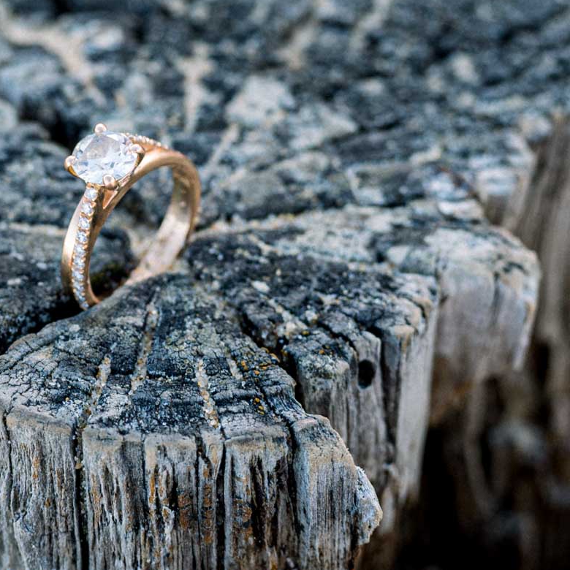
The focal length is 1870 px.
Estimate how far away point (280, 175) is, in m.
0.25
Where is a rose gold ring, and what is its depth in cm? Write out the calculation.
Position in the image: (108, 191)
Edges: (81, 306), (152, 140)
Size in pixels = √((152 − 81)² + (306 − 140)²) = 181 px
Real size ≈ 2.2 cm
Depth = focal length × real size ÷ size in pixels = 1870 × 2.2 ÷ 181 = 22.7 cm
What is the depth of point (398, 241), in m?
0.24
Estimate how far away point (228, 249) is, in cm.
23.9
